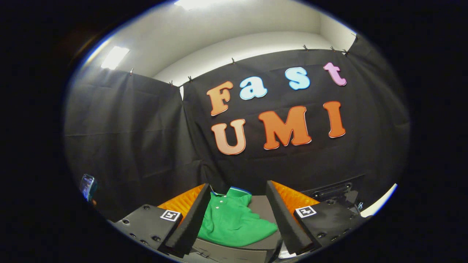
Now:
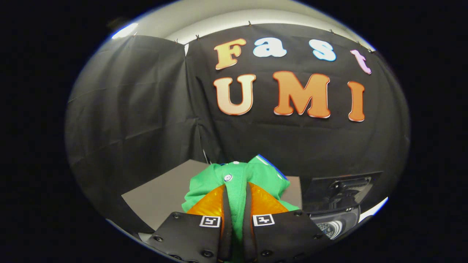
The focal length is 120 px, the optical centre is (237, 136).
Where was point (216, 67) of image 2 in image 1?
[211, 113]
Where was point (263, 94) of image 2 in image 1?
[252, 135]
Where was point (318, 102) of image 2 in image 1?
[299, 131]
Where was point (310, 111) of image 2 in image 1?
[293, 141]
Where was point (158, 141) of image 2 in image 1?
[171, 180]
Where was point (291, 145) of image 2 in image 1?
[284, 172]
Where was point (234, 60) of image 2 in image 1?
[226, 106]
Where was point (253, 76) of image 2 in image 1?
[243, 120]
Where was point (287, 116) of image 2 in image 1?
[275, 149]
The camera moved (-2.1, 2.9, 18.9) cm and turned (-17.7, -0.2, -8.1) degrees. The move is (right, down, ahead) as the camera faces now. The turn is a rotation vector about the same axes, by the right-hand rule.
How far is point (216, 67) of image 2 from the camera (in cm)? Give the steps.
Match in image 1: (211, 113)
Lens distortion: too large to triangulate
Estimated depth ≈ 84.6 cm
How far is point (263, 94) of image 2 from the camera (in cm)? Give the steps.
Match in image 1: (252, 135)
Lens distortion: too large to triangulate
Estimated depth ≈ 76.9 cm
